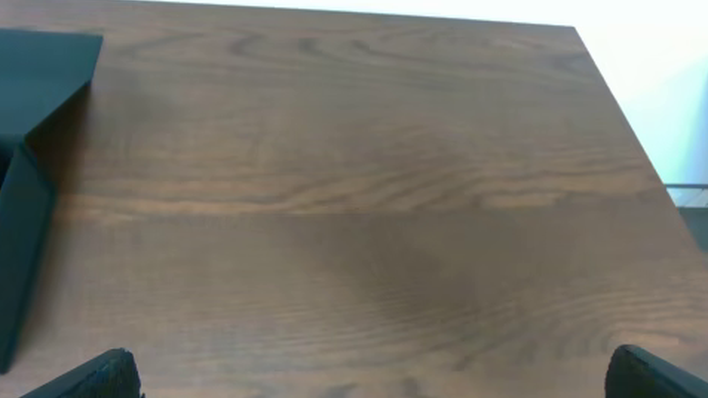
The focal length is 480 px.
What is the depth value of pixel x=508, y=5? Answer in centimetres. Just the number. -> 75.1
What depth does the camera see pixel x=276, y=360 at? Answer in centimetres. Just the number. -> 43.2
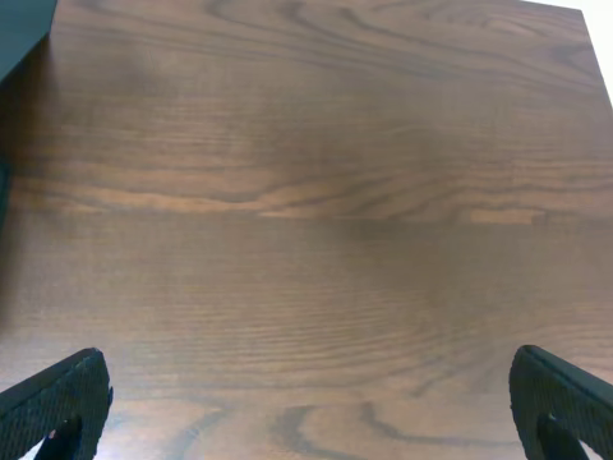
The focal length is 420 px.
What is the depth value of pixel x=483, y=113? Answer in centimetres. Just the number. -> 52.1
What depth does the camera see pixel x=15, y=276 at? Answer in centimetres. Just the number. -> 35.4
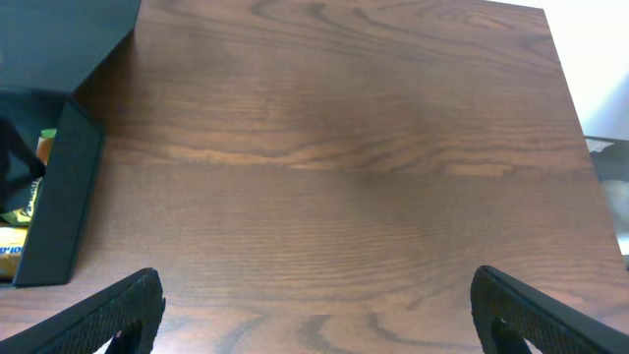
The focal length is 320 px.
What is the depth value of pixel x=194, y=238? Answer in centimetres. Just the number. -> 37.2
What depth does the camera see pixel x=177, y=262 at? Answer in centimetres. Just the number. -> 36.1
